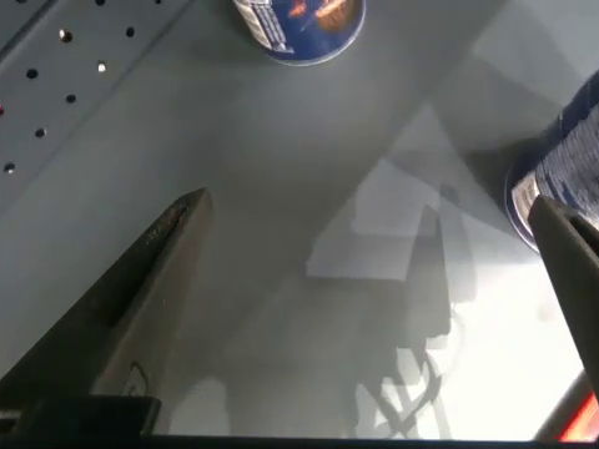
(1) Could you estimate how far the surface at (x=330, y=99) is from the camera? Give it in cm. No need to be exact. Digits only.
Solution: 22
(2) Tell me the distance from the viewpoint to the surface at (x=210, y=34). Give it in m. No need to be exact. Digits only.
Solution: 0.24
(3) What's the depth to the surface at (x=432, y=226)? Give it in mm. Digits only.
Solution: 198
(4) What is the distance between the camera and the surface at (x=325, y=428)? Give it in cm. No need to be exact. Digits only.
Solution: 19
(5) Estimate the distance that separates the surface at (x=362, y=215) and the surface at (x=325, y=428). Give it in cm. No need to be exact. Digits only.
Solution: 10
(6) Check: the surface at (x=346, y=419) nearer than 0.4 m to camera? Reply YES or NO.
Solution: YES
